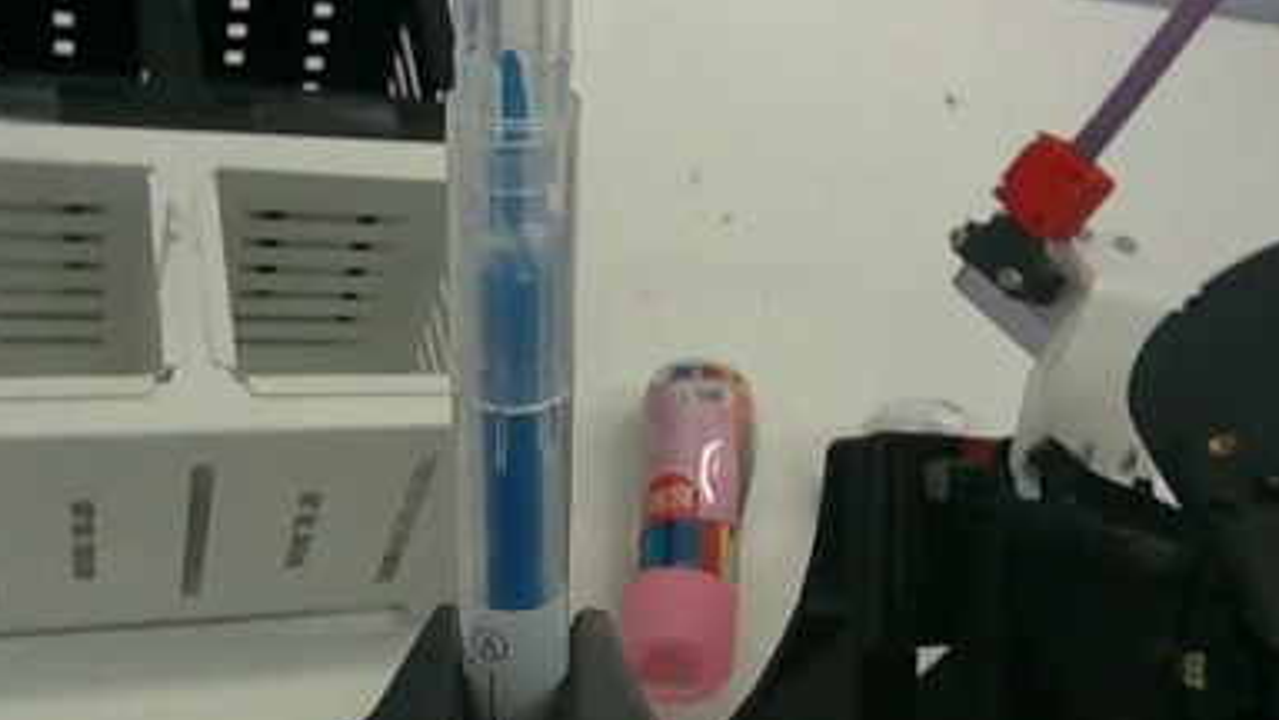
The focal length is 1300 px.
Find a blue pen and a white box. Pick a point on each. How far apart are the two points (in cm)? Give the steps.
Blue pen: pixel (514, 101), depth ≈ 9.9 cm
White box: pixel (248, 441), depth ≈ 34.1 cm
Difference across the image ≈ 8.6 cm
Depth difference = 34.1 − 9.9 = 24.2 cm
Distance = √(difference across the image² + depth difference²) = √(8.6² + 24.2²) = 25.7 cm
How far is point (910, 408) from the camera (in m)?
0.52
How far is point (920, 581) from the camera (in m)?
0.30
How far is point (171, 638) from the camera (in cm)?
43.7
